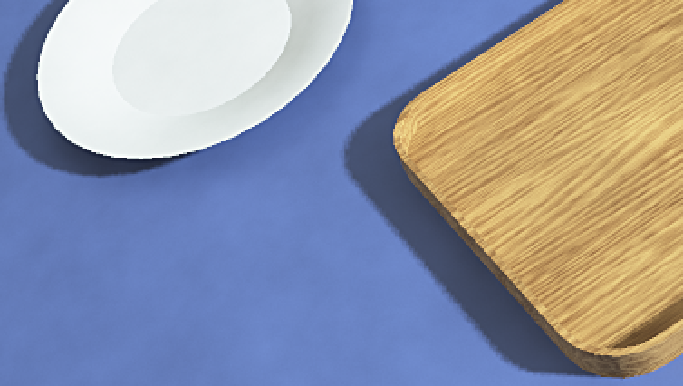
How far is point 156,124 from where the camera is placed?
831 millimetres

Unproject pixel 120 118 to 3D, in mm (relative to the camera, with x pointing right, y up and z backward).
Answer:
(-133, 45, -841)

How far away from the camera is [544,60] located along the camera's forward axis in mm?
778

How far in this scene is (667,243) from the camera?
2.237 ft

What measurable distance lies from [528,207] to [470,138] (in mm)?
60

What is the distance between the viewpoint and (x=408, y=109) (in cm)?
76.3

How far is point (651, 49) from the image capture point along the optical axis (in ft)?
2.495

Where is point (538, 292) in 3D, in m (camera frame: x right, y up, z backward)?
(0.095, -0.048, -0.686)

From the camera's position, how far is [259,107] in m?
0.803

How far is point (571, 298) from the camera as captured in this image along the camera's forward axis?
2.226 ft

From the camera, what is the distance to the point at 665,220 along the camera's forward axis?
691 millimetres

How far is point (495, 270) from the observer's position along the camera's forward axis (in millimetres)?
694

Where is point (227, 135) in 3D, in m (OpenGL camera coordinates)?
(-0.065, 0.033, -0.792)
